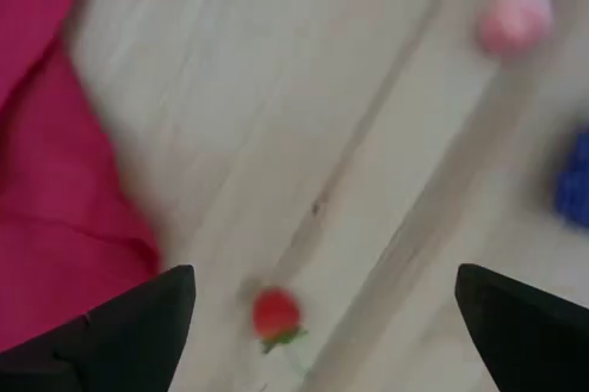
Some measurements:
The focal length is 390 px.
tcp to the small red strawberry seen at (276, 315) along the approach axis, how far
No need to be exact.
about 3 inches
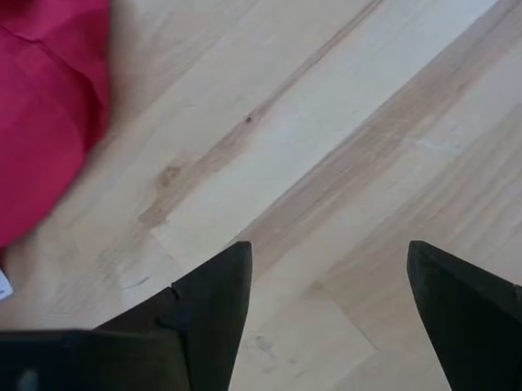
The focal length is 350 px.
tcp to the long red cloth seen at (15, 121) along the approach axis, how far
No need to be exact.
about 5 inches
